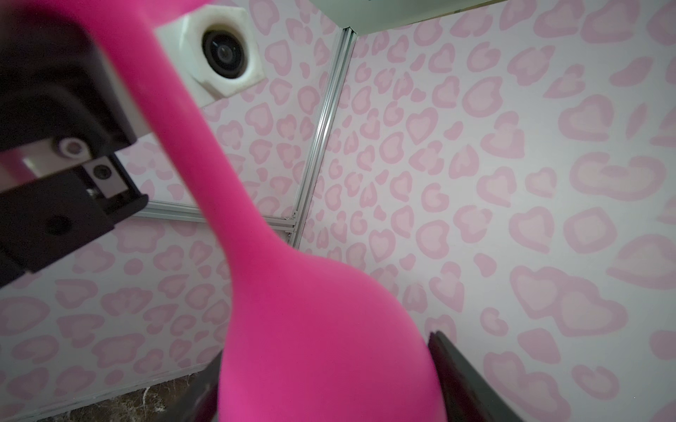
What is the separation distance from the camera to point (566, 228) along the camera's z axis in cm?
34.0

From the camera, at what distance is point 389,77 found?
0.590 meters

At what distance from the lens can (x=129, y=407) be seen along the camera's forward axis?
1.624ft

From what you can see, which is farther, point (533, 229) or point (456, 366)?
point (533, 229)

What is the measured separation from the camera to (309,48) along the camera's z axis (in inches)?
25.12

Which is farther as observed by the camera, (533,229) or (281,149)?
(281,149)

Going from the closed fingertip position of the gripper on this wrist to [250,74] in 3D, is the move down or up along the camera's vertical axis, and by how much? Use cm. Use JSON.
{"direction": "up", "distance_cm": 12.1}

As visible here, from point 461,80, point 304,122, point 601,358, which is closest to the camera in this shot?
point 601,358

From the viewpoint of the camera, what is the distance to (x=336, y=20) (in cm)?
65.0

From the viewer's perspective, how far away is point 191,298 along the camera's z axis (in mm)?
626

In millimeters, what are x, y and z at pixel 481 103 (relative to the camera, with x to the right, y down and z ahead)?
(270, -190, 440)

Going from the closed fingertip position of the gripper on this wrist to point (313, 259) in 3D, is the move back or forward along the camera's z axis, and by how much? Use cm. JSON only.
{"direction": "back", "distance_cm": 2.6}

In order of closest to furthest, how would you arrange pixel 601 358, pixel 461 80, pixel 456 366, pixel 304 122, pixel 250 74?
1. pixel 456 366
2. pixel 250 74
3. pixel 601 358
4. pixel 461 80
5. pixel 304 122

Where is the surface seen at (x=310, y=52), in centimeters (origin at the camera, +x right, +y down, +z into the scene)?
(-7.0, -40.8, 64.4)

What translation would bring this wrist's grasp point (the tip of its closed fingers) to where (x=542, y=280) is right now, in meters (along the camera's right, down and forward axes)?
(0.306, 0.045, 0.256)

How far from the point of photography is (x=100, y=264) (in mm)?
490

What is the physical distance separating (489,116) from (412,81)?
0.651 feet

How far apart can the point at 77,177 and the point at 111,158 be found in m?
0.014

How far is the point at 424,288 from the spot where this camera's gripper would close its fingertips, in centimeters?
42.3

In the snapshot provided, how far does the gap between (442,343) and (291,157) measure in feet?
2.161

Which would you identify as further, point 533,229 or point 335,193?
point 335,193

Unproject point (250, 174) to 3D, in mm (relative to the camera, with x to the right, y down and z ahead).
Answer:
(-229, -95, 631)

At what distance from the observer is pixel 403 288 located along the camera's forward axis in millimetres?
498

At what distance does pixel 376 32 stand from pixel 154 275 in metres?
0.804

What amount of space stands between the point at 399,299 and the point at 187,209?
50.3 centimetres

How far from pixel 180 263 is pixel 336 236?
1.298 feet

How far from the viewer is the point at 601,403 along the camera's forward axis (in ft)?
0.964
